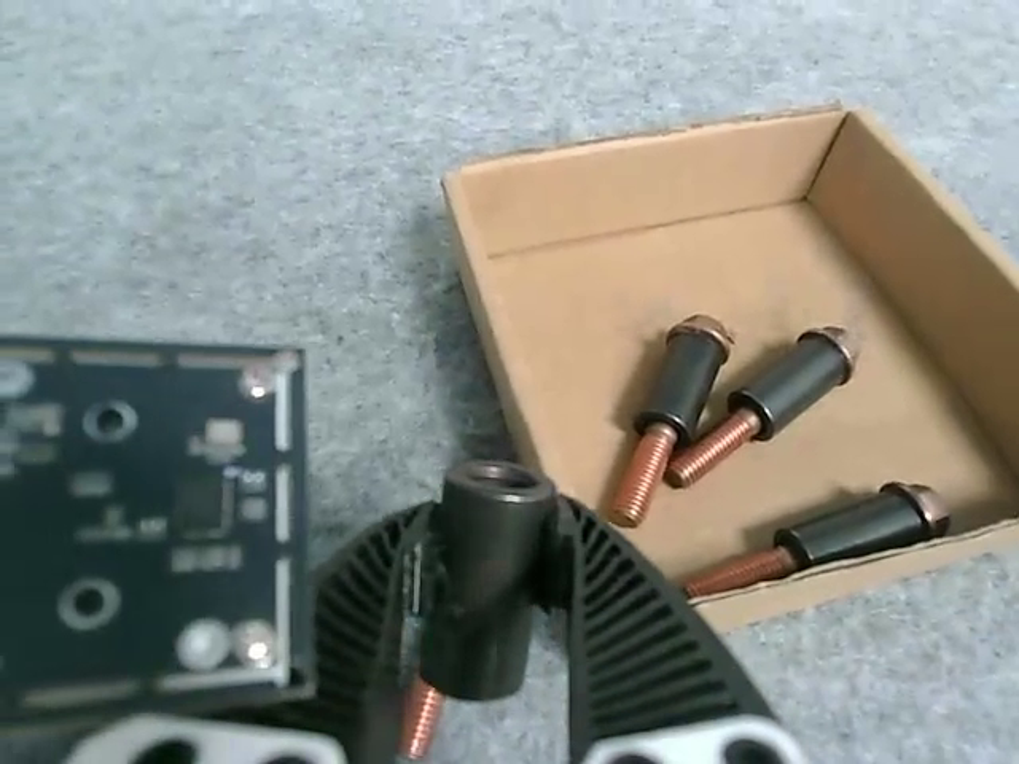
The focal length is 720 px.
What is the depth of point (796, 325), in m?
0.242
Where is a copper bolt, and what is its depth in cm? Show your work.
Pixel: (737, 430)
Edge pixels: (667, 481), (755, 416)
Span in pixels = sqrt((755 - 667)^2 + (481 - 416)^2) = 109 px
True span: about 3.2 cm
Distance = focal length * true span / span in pixels = 720 * 3.2 / 109 = 21.1 cm
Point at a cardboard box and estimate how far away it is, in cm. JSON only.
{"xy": [780, 223], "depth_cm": 27.2}
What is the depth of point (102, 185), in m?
0.276
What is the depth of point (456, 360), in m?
0.230
